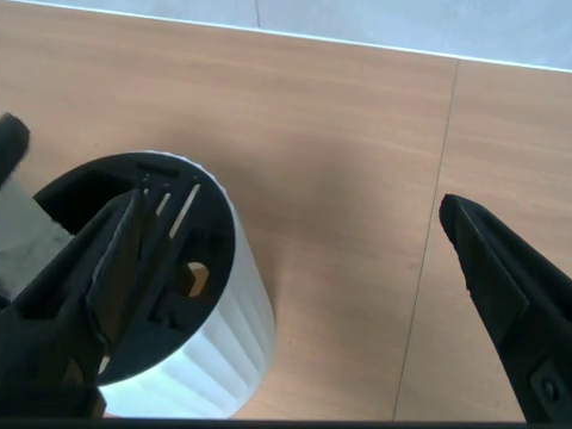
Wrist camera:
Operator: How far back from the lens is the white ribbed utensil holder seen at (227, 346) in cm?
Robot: 23.9 centimetres
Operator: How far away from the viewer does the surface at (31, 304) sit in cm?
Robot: 7.4 centimetres
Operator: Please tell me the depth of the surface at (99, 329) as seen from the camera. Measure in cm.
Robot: 8.5 centimetres
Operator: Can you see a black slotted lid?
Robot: yes
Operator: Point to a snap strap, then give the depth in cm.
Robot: no snap strap visible
